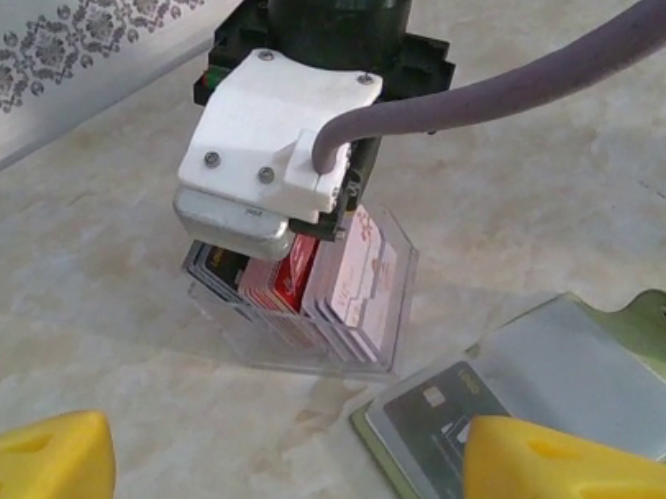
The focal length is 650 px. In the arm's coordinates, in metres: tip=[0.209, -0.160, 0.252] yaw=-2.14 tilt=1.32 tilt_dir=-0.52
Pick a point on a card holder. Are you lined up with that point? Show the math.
Card holder: at (269, 340)
Where the gripper would land, going straight down: below the picture
Gap right in the picture ≈ -0.052 m
Gap up in the picture ≈ 0.194 m
Picture right, in the arm's axes = (cos(yaw), sin(yaw)) = (cos(-2.14), sin(-2.14)) = (-0.539, -0.842)
Picture up, in the arm's axes = (-sin(yaw), cos(yaw)) = (0.842, -0.539)
Move = gap right × picture right + gap up × picture up = -0.052 × (-0.539, -0.842) + 0.194 × (0.842, -0.539) = (0.191, -0.061) m
Goal = tip + move = (0.209, -0.160) + (0.191, -0.061) = (0.400, -0.221) m
Length of the move = √(0.191² + (-0.061)²) = 0.201 m
Lined up (within 0.02 m)? 0.201 ≥ 0.02, so no
